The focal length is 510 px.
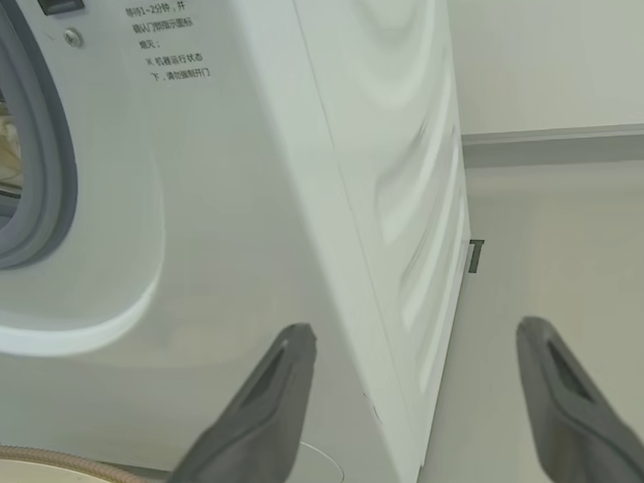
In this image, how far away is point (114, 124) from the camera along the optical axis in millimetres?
297

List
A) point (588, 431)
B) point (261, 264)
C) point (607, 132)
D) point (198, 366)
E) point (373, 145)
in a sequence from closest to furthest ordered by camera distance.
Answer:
1. point (588, 431)
2. point (261, 264)
3. point (373, 145)
4. point (198, 366)
5. point (607, 132)

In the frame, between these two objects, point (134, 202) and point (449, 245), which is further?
point (449, 245)

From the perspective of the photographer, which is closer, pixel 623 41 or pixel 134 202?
pixel 134 202

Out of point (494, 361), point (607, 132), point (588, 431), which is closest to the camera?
point (588, 431)

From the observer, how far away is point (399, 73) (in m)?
0.41

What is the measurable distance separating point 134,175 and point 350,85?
0.14m

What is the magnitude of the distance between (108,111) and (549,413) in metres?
0.27

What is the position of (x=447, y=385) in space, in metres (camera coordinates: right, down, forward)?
(0.145, 0.169, 0.577)

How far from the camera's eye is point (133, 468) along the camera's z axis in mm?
614

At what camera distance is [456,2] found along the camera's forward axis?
29.60 inches

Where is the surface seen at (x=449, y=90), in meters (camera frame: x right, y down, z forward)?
(0.149, -0.176, 0.594)

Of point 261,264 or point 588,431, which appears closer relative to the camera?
point 588,431

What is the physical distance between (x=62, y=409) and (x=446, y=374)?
39.8 cm

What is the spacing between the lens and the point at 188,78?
24.1cm

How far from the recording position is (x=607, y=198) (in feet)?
2.52

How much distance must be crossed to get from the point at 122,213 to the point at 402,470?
29.5 cm

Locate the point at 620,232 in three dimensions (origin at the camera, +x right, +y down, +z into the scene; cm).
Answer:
(44.0, -1.5, 69.7)

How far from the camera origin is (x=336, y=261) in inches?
11.90

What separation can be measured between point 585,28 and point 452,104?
29.5 cm

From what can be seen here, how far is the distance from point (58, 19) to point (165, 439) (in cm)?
38.2

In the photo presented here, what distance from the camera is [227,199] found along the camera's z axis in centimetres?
28.0

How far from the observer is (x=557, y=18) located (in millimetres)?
720
